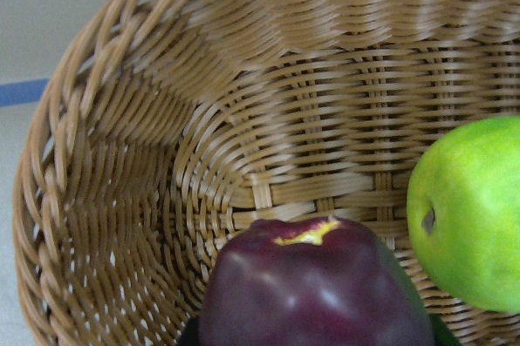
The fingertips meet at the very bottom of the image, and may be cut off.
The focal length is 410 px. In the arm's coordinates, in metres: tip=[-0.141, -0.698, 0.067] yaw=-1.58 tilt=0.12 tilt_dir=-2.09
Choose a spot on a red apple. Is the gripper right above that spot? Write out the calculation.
Red apple: pixel (312, 309)
Spot straight below the gripper: (292, 276)
Gap right in the picture ≈ -0.005 m (measured in the arm's xy plane; from this camera angle, the point appears right of the landing spot)
Gap up in the picture ≈ 0.028 m (measured in the arm's xy plane; from this camera angle, the point appears below the landing spot)
Picture right, in the arm's axes = (cos(yaw), sin(yaw)) = (cos(-1.58), sin(-1.58)) = (-0.009, -1.000)
Picture up, in the arm's axes = (-sin(yaw), cos(yaw)) = (1.000, -0.009)
Move = gap right × picture right + gap up × picture up = -0.005 × (-0.009, -1.000) + 0.028 × (1.000, -0.009) = (0.028, 0.005) m
Target = tip + move = (-0.141, -0.698) + (0.028, 0.005) = (-0.113, -0.693) m
Distance to move = √(0.028² + 0.005²) = 0.028 m
Lined up (within 0.02 m)? 0.028 ≥ 0.02, so no
